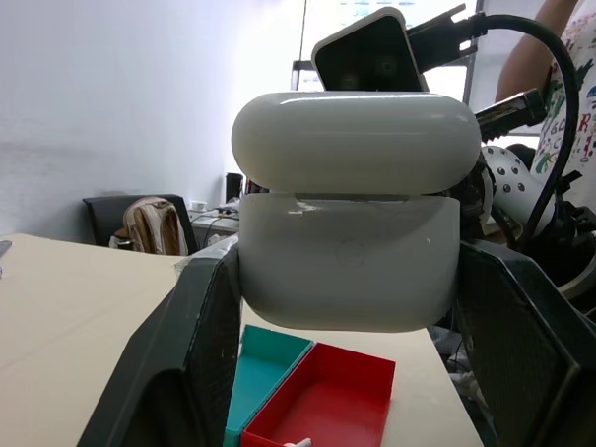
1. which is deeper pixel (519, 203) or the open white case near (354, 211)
Probably pixel (519, 203).
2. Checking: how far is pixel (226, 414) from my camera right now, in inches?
That's 3.1 inches.
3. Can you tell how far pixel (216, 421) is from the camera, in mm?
Looks like 72 millimeters.
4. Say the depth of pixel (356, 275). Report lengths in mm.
Roughly 86 millimeters.
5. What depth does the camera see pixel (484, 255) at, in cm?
Around 8.0 centimeters.
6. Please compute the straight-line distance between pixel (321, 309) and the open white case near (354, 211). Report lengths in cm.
Roughly 2.3 centimeters in a straight line.
